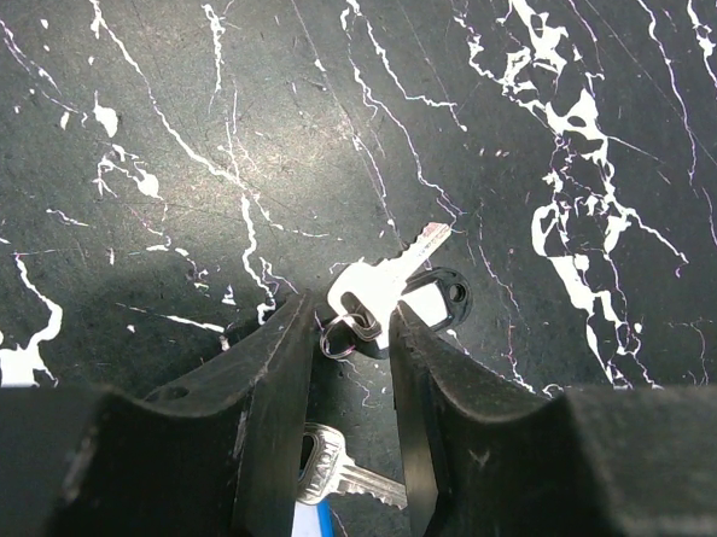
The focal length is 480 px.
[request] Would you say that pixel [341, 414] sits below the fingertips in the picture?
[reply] yes
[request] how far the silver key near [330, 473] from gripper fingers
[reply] approx. 5.5 centimeters
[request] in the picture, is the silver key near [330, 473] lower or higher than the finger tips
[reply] lower
